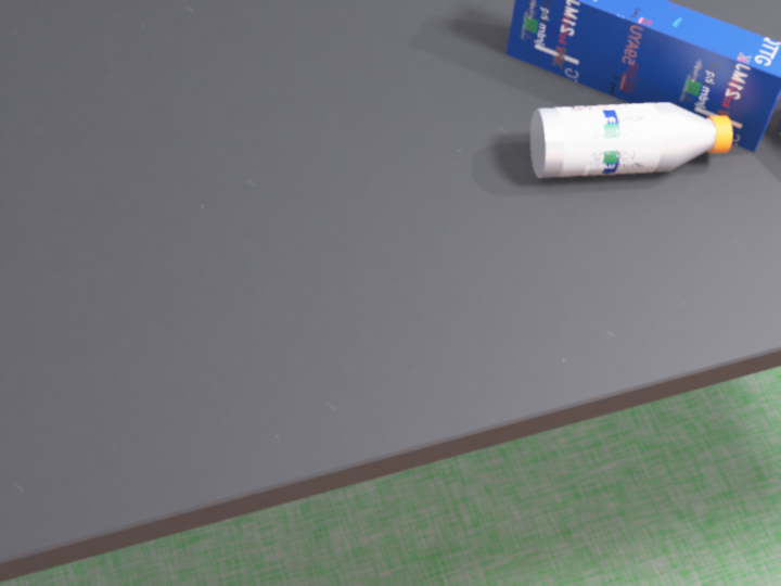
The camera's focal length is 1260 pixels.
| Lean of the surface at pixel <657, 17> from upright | 90 degrees |
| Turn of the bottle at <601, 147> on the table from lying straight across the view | 7 degrees |
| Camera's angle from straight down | 37 degrees |
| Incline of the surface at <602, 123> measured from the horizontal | 13 degrees |
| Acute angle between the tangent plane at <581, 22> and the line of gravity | 0 degrees |
